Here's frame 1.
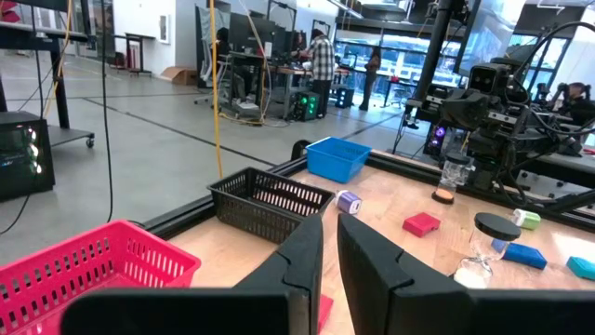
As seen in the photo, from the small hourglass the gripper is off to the left.
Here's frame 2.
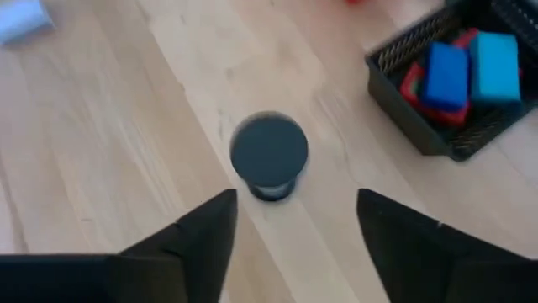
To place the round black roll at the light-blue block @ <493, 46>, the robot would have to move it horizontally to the right in the image.
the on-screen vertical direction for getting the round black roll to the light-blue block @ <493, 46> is up
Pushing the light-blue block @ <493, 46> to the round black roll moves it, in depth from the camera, closer
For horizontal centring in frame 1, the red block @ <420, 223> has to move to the left.
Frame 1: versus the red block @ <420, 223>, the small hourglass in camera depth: closer
